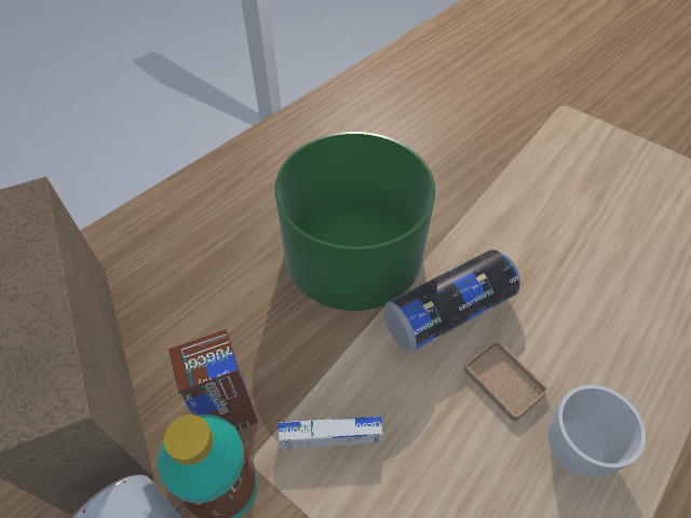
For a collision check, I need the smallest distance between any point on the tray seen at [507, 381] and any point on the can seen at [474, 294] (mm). 29
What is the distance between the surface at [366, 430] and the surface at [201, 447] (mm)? 162
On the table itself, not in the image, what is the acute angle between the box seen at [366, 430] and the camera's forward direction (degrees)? 86
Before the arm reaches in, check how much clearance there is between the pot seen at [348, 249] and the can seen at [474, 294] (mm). 13
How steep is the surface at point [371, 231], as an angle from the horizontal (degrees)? 0
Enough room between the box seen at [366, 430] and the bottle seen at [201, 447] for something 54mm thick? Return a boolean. false
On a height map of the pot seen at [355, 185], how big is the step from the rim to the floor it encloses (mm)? 102
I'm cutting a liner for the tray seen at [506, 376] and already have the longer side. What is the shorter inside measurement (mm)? 41
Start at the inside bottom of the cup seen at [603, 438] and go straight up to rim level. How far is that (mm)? 55
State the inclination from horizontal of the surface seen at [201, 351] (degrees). 0
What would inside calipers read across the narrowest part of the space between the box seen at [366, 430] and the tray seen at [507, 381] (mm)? 99
